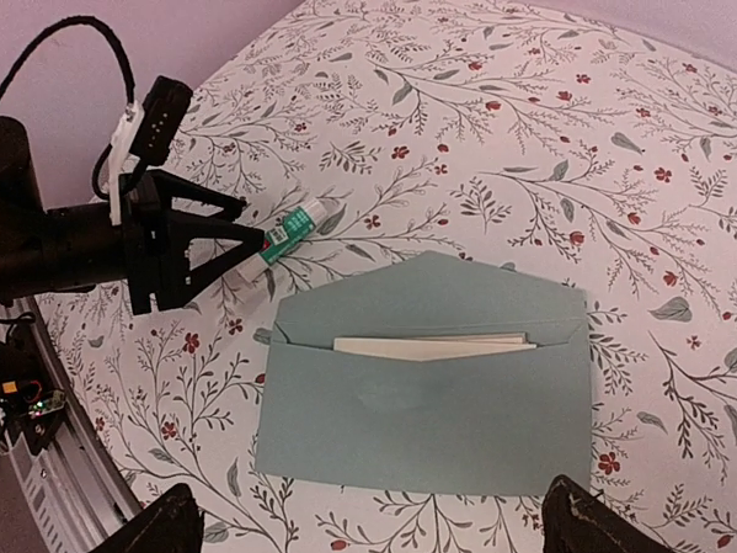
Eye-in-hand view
1. Give the straight-line distance between the glue stick and the tool tip. (Unit: inches) Roughly is fine. Don't use digits.
eleven inches
2. hmm, the cream letter... left of my hand or right?
right
3. how much further forward from the jaw tips to the cream letter
(Unit: inches) Roughly is fine. Don't use digits.
six inches
